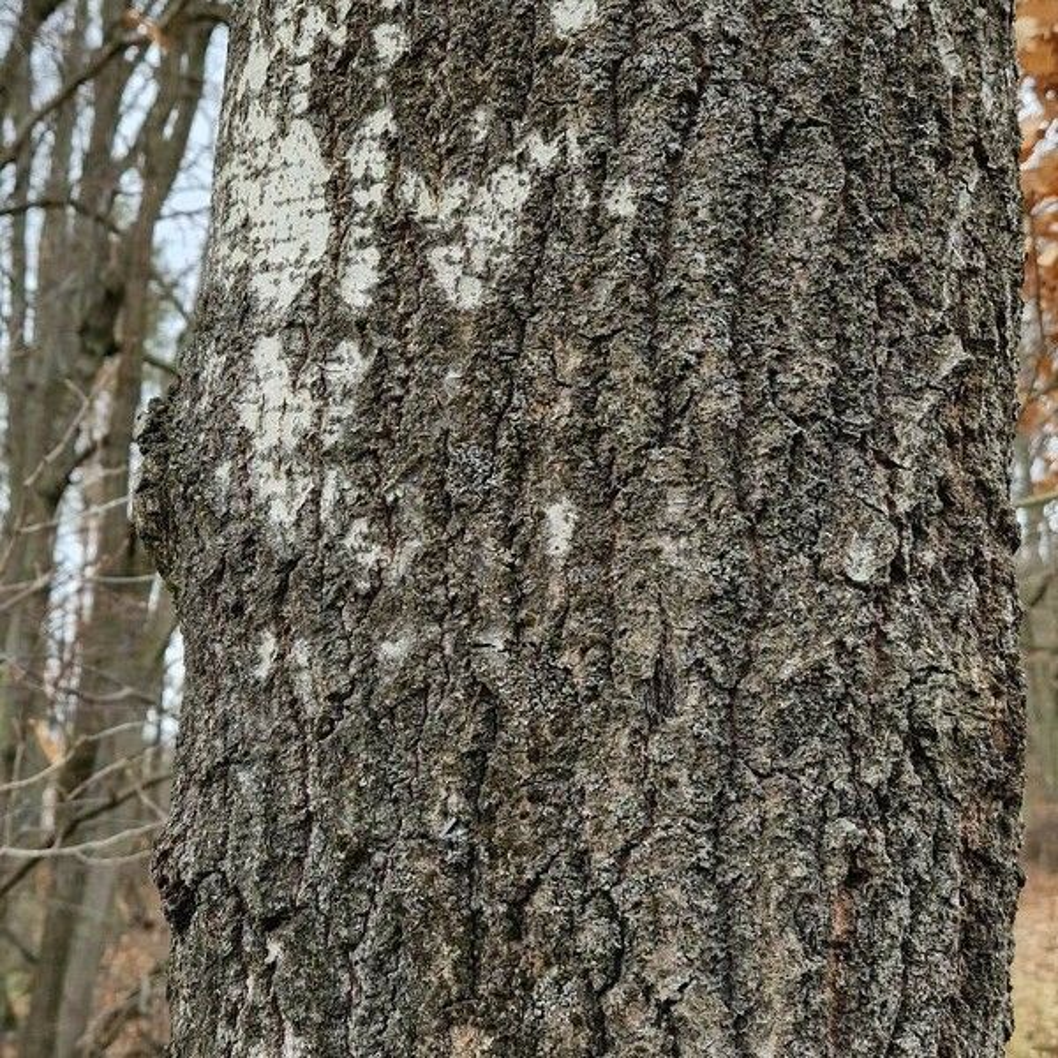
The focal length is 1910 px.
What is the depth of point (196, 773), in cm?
95.4
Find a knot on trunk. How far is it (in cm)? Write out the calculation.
Position in the image: (157, 487)
Opposite edges: (156, 397), (173, 593)
Span in pixels = √((173 - 156)² + (593 - 397)²) = 197 px
True span ≈ 10.5 cm
Depth = focal length · true span / span in pixels = 1910 · 10.5 / 197 = 101.8 cm
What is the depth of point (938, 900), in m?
0.898
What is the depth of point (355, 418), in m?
0.939
